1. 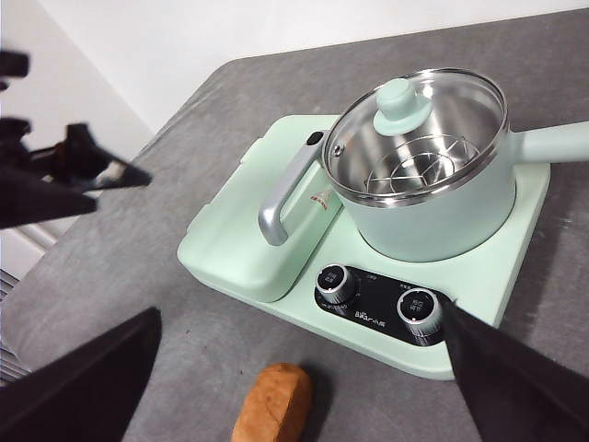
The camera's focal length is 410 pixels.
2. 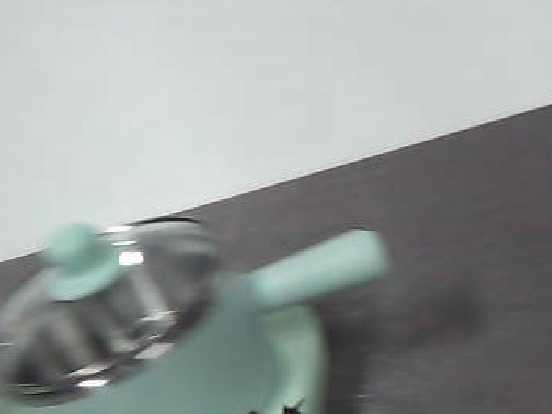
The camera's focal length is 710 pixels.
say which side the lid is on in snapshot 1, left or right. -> right
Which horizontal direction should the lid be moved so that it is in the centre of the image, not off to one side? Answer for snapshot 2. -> right
